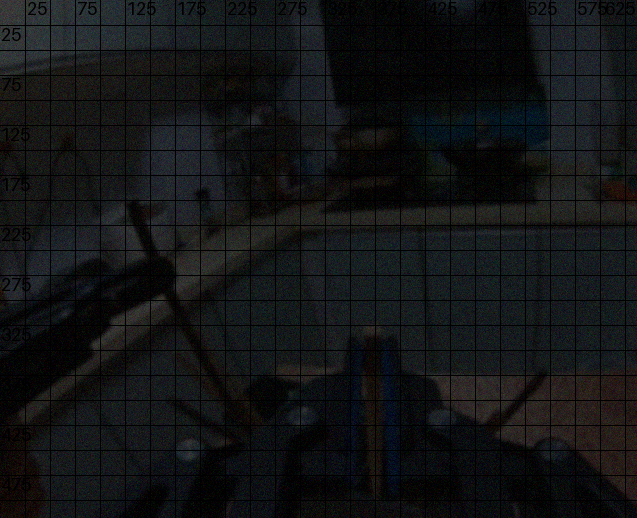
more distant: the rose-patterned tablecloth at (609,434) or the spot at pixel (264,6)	spot at pixel (264,6)
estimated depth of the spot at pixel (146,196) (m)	1.31
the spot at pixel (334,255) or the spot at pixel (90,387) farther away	spot at pixel (334,255)
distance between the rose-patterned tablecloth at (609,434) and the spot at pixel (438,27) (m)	1.41
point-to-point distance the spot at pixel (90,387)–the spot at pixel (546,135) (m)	1.70
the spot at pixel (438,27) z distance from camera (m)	1.13
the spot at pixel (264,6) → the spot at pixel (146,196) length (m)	0.99
